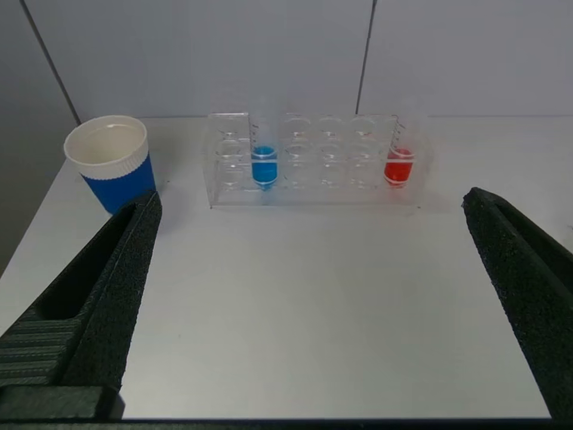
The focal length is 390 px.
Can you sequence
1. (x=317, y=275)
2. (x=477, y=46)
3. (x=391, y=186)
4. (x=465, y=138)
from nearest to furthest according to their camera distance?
(x=317, y=275) → (x=391, y=186) → (x=477, y=46) → (x=465, y=138)

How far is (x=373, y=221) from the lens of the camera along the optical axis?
439 millimetres

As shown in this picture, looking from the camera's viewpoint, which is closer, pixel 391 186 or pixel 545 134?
pixel 391 186

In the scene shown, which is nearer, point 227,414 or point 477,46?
point 227,414

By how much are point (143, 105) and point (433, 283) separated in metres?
0.444

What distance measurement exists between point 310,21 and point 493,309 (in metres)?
0.370

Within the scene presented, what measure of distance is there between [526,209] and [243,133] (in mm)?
362

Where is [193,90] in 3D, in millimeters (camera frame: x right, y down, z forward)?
(-128, -171, 524)

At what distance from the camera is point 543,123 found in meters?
0.573

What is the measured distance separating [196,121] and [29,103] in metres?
0.242

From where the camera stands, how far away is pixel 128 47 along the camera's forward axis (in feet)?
1.566

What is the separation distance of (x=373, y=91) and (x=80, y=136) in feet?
1.217

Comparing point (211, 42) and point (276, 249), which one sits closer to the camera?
point (276, 249)

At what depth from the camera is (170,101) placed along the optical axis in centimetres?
53.8

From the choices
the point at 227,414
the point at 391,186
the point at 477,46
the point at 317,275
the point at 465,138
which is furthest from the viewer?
the point at 465,138

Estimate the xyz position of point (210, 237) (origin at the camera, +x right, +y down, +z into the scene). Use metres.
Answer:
(-0.083, 0.025, 0.422)

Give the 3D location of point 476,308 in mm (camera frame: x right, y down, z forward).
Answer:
(180, 88, 365)

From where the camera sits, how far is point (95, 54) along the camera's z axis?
0.485 meters

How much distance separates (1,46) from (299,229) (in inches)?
17.59

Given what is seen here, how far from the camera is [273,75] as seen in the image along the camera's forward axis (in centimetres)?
50.6

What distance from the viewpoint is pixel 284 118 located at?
0.531 m

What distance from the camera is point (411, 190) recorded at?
0.472 metres

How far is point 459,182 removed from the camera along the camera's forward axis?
19.02 inches
